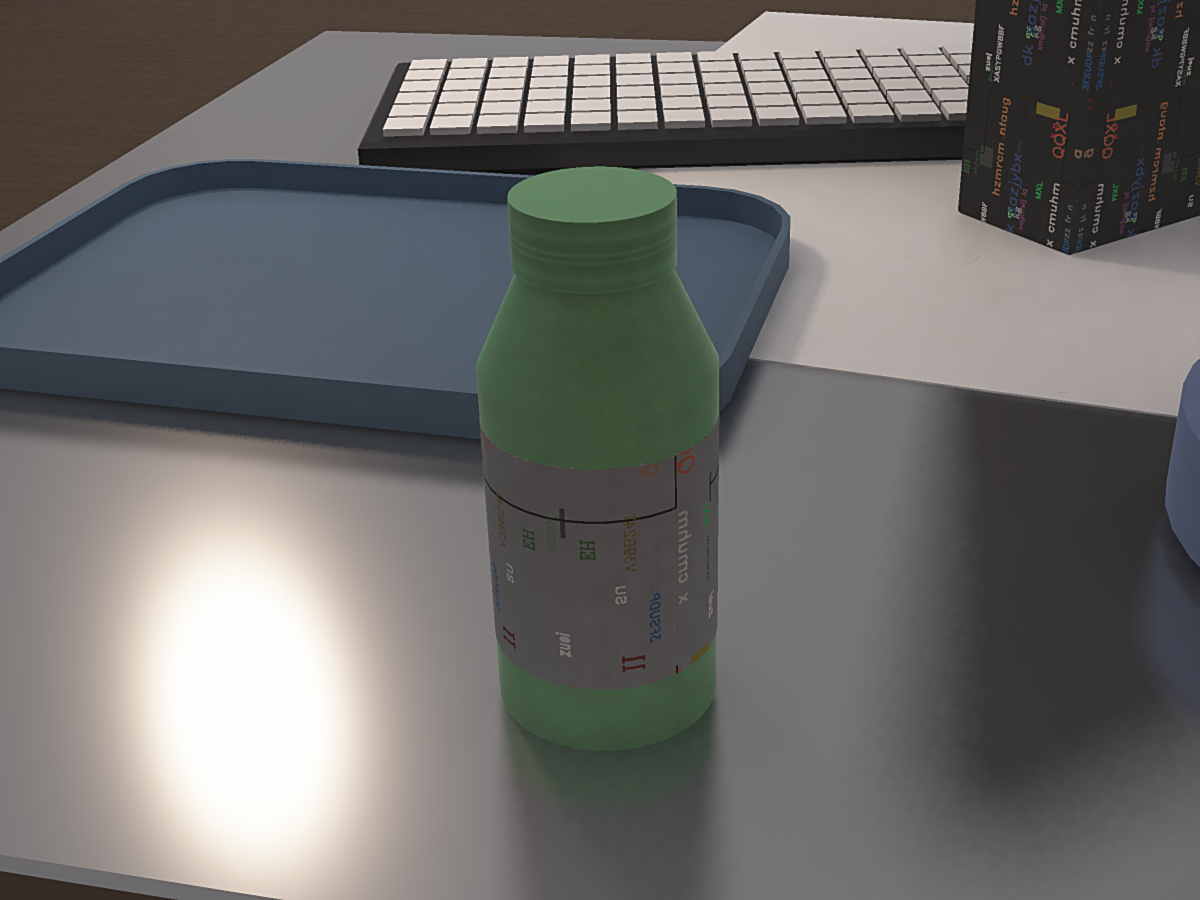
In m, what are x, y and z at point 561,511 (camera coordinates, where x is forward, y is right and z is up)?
(0.277, -0.007, -0.011)

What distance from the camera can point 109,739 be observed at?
12.20 inches

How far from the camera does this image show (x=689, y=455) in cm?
27.8

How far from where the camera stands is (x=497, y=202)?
57.8cm

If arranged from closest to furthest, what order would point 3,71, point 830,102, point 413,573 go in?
point 413,573, point 830,102, point 3,71

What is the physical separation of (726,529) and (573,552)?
100mm

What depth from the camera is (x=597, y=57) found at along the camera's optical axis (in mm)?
711

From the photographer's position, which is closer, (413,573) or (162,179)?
(413,573)

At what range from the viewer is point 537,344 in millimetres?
269

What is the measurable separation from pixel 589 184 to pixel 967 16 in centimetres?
410.8

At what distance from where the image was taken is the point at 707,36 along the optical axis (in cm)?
399.3

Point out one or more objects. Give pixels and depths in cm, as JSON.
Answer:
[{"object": "bottle", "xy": [601, 466], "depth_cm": 27.2}]

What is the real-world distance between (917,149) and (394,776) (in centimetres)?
40.2

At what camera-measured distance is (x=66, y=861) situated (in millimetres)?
279

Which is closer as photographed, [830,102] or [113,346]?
[113,346]

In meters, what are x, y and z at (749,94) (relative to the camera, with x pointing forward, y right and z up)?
(0.660, 0.064, 0.153)

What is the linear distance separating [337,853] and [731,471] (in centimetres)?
16.1

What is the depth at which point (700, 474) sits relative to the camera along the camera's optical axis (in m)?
0.283
